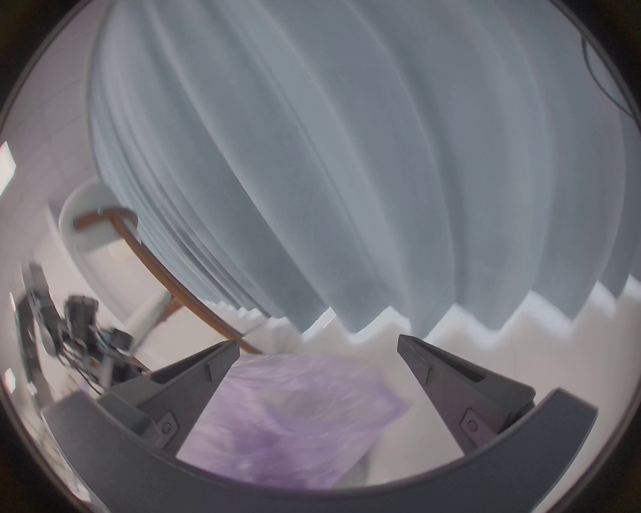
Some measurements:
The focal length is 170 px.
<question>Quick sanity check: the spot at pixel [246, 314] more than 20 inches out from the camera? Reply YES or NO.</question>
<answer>YES</answer>
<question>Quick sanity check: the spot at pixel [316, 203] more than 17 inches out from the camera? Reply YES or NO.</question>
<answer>NO</answer>
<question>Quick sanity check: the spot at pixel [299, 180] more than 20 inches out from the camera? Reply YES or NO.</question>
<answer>NO</answer>
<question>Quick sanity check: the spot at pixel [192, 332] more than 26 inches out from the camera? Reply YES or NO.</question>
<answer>YES</answer>
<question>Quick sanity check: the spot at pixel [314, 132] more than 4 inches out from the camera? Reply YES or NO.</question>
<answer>YES</answer>
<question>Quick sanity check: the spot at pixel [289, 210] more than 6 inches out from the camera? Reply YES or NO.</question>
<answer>YES</answer>
